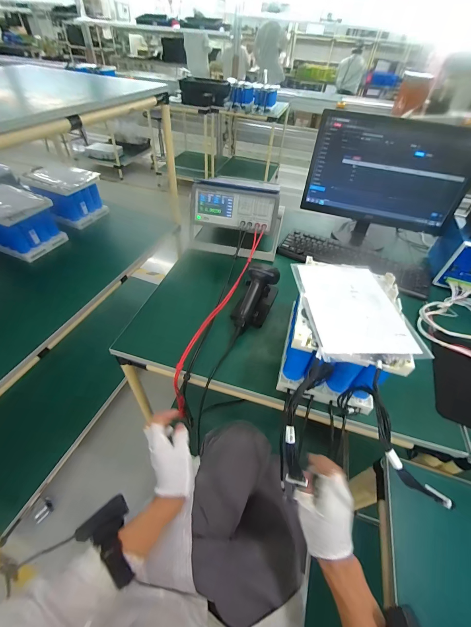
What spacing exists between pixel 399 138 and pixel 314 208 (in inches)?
10.83

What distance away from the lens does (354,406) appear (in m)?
0.49

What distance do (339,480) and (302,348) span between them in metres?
0.21

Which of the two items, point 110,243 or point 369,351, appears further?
point 110,243

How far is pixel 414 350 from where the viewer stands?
1.315 feet

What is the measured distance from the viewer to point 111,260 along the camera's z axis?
4.525 ft

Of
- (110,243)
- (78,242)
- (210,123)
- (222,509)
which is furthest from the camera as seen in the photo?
(210,123)

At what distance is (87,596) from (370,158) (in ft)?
3.53

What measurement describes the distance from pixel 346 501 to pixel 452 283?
25.90 inches

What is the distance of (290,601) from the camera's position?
1.517 ft

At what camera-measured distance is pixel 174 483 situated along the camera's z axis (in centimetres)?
41.7

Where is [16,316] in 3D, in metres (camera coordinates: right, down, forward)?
(-0.844, 0.013, 1.027)

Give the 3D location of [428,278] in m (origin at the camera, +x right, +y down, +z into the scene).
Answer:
(0.550, -0.100, 0.761)

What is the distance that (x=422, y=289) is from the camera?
72.2 cm

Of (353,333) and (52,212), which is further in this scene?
(52,212)

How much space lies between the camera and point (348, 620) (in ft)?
1.13

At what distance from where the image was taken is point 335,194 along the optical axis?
839mm

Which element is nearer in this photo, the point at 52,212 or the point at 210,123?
the point at 52,212

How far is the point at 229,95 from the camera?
228.8 centimetres

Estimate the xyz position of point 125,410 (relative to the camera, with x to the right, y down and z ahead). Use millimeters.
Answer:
(-491, 432, 1184)

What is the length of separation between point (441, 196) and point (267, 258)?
51.8 cm

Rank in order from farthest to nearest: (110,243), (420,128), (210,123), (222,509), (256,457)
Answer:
(210,123)
(110,243)
(420,128)
(256,457)
(222,509)

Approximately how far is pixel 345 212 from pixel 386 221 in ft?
0.44
